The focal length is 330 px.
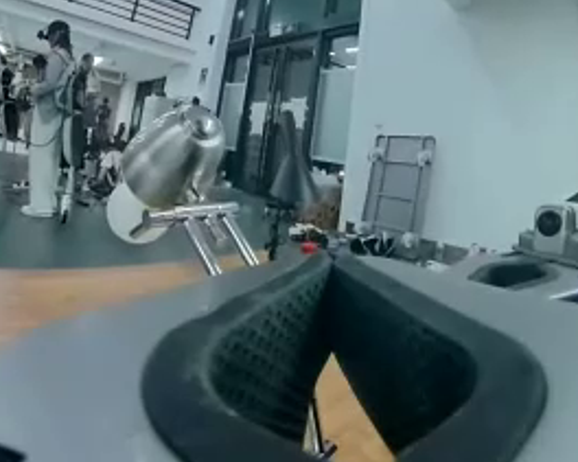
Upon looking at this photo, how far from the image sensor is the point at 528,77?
6.622ft

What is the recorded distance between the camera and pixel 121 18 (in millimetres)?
4998

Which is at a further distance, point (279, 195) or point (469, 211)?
point (469, 211)

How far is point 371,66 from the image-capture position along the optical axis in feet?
9.927

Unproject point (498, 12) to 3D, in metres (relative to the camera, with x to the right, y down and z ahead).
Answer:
(1.826, -1.751, 2.049)

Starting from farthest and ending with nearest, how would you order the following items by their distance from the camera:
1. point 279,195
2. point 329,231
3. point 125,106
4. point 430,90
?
point 125,106, point 329,231, point 430,90, point 279,195

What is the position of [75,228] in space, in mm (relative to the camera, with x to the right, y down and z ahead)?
(-1702, 87, 2573)

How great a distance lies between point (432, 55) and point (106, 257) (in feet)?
10.278

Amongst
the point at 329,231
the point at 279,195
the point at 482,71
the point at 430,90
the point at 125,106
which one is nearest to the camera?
the point at 279,195

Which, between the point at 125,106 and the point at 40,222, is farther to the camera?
the point at 125,106

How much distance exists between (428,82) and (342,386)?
2823 millimetres

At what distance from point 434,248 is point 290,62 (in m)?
3.328

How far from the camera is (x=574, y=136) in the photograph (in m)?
1.883

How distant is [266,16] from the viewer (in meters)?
4.646

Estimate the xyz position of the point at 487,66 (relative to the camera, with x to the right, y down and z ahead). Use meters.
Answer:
(1.686, -1.272, 2.232)

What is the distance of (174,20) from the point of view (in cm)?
558.5

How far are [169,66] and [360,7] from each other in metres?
4.674

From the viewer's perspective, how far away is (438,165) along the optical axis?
2668 millimetres

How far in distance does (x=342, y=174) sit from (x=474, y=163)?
4.838 feet

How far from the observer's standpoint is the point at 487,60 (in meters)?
2.220

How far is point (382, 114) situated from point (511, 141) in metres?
1.253

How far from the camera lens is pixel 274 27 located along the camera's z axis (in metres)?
4.488

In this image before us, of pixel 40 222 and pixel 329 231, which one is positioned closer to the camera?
pixel 40 222
